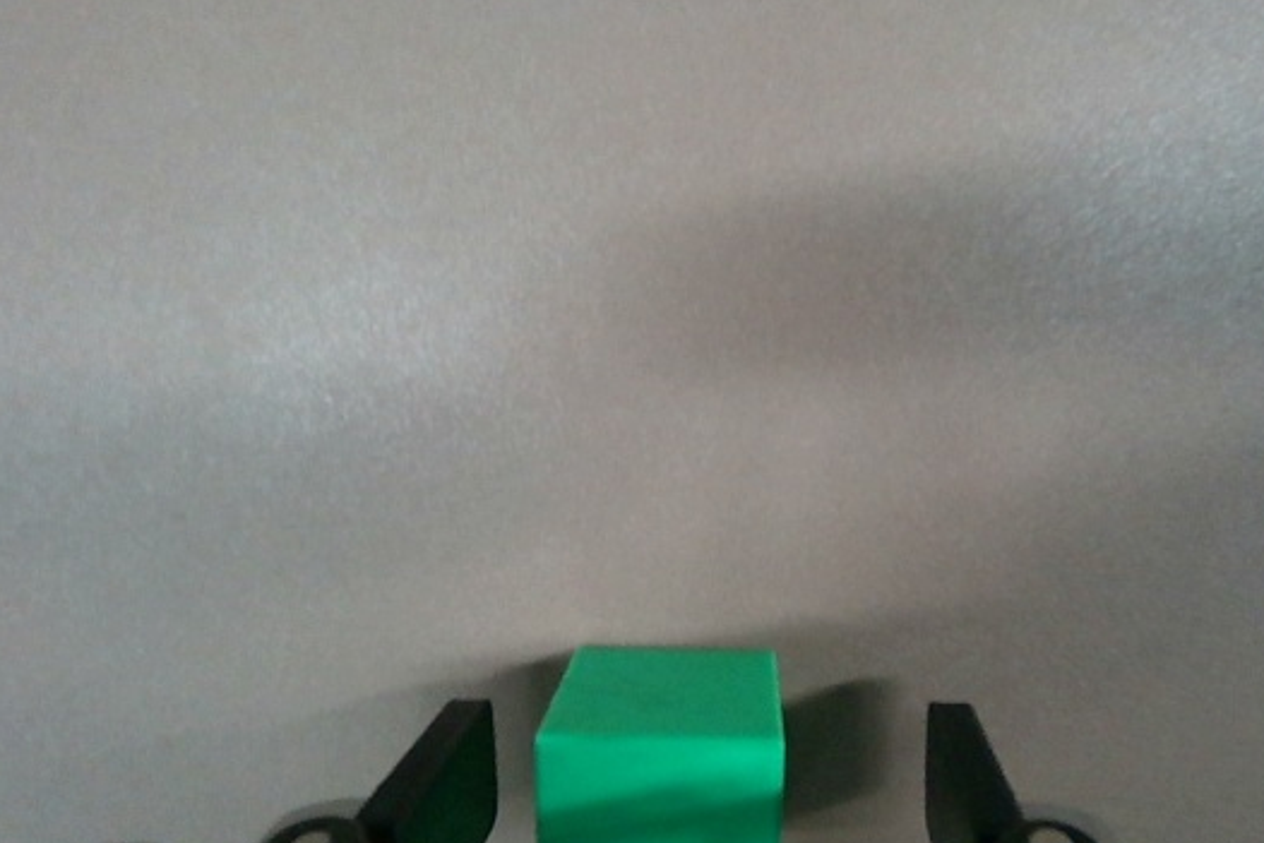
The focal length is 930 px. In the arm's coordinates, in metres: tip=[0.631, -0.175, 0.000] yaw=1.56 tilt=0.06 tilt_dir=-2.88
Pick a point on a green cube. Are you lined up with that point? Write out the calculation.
Green cube: pixel (662, 839)
Where the gripper would land: (709, 777)
Gap right in the picture ≈ -0.005 m
Gap up in the picture ≈ 0.002 m
Picture right, in the arm's axes = (cos(yaw), sin(yaw)) = (cos(1.56), sin(1.56)) = (0.011, 1.000)
Picture up, in the arm's axes = (-sin(yaw), cos(yaw)) = (-1.000, 0.011)
Move = gap right × picture right + gap up × picture up = -0.005 × (0.011, 1.000) + 0.002 × (-1.000, 0.011) = (-0.002, -0.005) m
Goal = tip + move = (0.631, -0.175) + (-0.002, -0.005) = (0.629, -0.180) m
Length of the move = √((-0.002)² + (-0.005)²) = 0.005 m
Lined up (within 0.02 m)? 0.005 < 0.02, so yes
